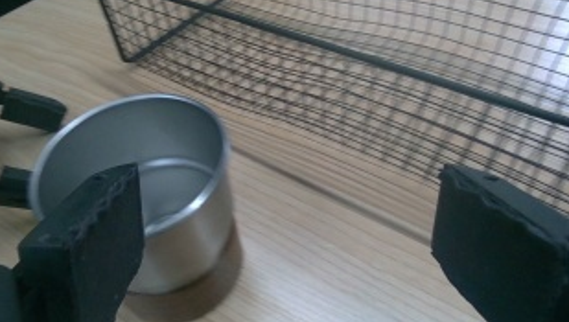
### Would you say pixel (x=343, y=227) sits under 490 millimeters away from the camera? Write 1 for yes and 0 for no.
1

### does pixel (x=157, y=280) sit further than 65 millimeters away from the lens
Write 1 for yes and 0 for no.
1

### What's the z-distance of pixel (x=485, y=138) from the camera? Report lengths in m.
It's 0.262 meters away.

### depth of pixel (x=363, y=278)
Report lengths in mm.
203 millimeters, roughly.

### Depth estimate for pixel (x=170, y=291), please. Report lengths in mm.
163 millimeters.

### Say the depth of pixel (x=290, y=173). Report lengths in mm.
Estimated at 250 millimeters.

